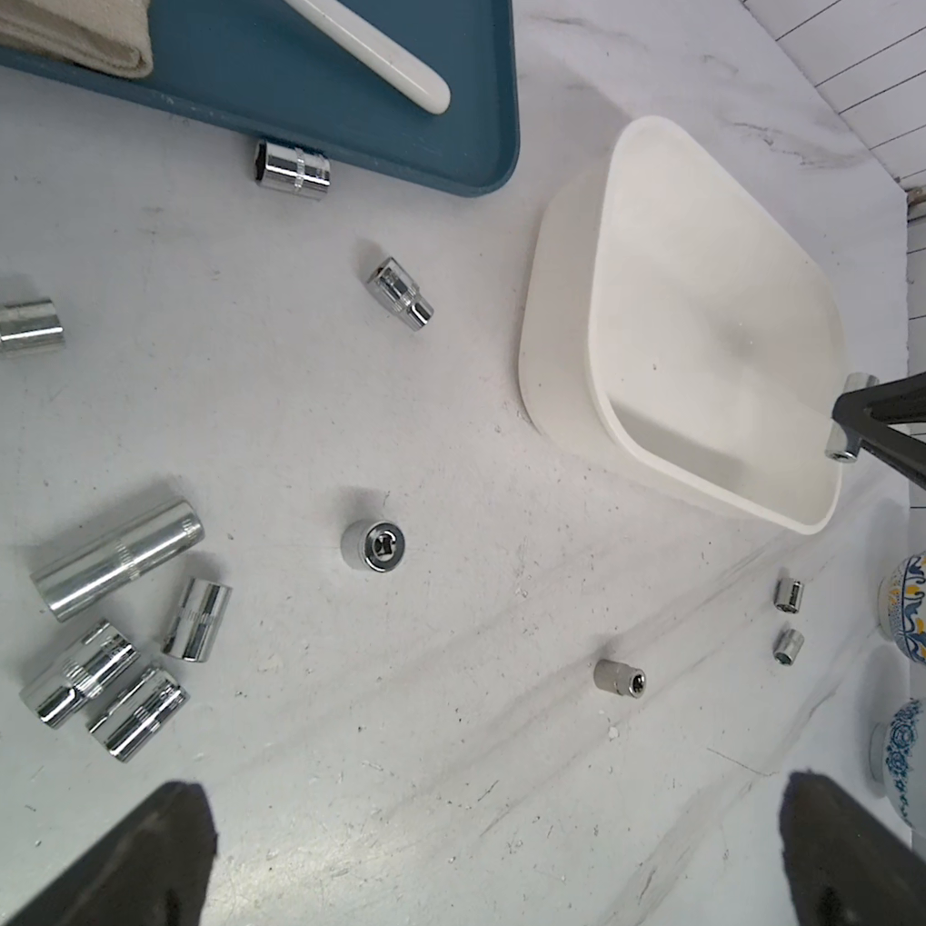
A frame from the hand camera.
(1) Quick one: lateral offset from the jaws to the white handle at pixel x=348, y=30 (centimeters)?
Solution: Left: 5.0 centimeters.
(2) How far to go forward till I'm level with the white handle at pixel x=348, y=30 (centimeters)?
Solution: Around 23.6 centimeters.
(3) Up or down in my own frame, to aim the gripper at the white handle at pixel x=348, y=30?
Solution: Up.
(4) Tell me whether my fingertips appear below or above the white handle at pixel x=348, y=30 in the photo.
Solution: Below.
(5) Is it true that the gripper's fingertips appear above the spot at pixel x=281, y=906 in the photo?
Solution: Yes.
